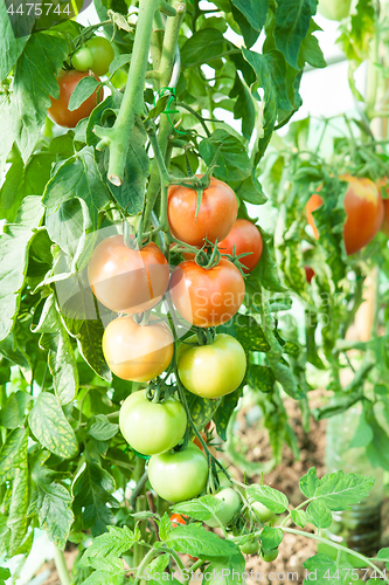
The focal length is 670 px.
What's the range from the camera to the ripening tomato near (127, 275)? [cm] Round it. 56 centimetres from the camera.
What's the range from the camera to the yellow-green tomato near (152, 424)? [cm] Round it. 59 centimetres from the camera.
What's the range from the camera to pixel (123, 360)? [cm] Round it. 58 centimetres from the camera.
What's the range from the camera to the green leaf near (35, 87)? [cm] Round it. 61 centimetres from the camera.
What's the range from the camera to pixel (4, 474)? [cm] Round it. 72 centimetres from the camera.
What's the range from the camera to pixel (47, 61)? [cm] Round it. 62 centimetres from the camera.
